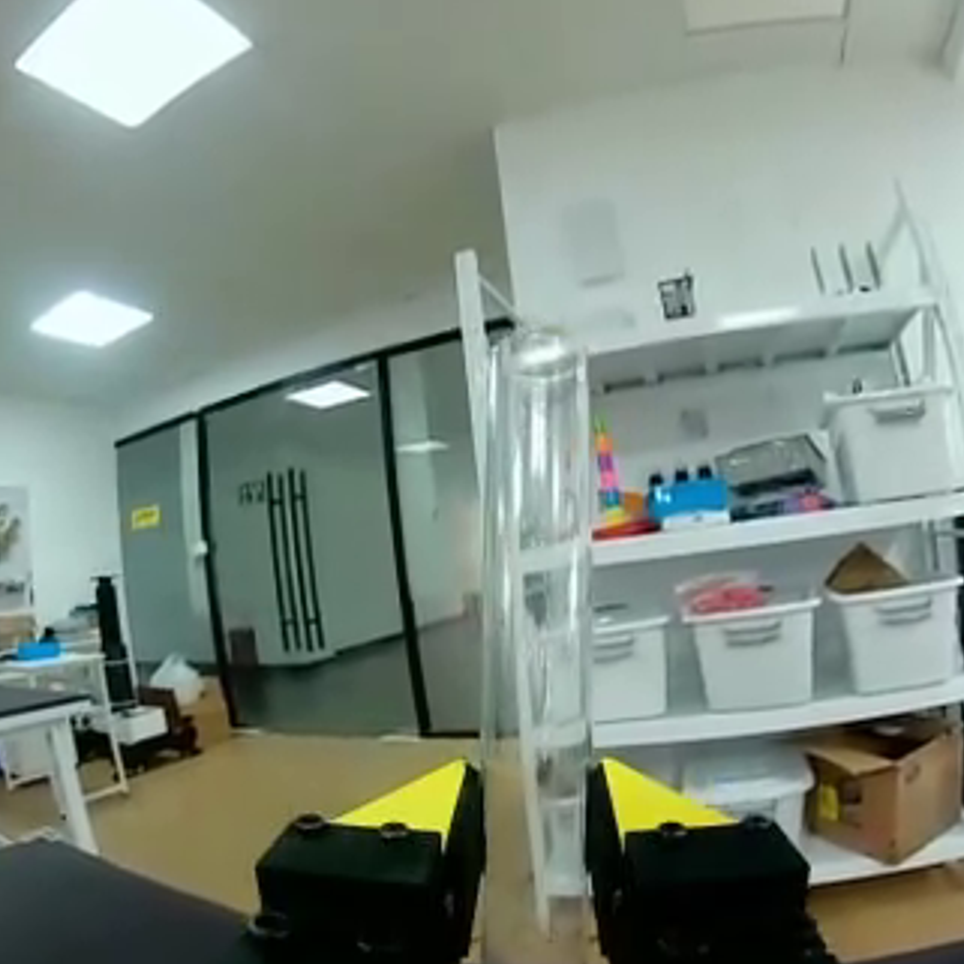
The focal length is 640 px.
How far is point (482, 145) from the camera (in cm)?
219.6
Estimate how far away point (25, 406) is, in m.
3.575
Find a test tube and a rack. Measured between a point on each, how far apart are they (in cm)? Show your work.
Test tube: at (539, 512), depth ≈ 9.8 cm
Rack: at (905, 319), depth ≈ 133.5 cm
Offset in the image plane ≈ 101.9 cm
Depth offset = 133.5 − 9.8 = 123.7 cm
Total distance = √(offset in the image plane² + depth offset²) = √(101.9² + 123.7²) = 160.3 cm
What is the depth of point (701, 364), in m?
1.694
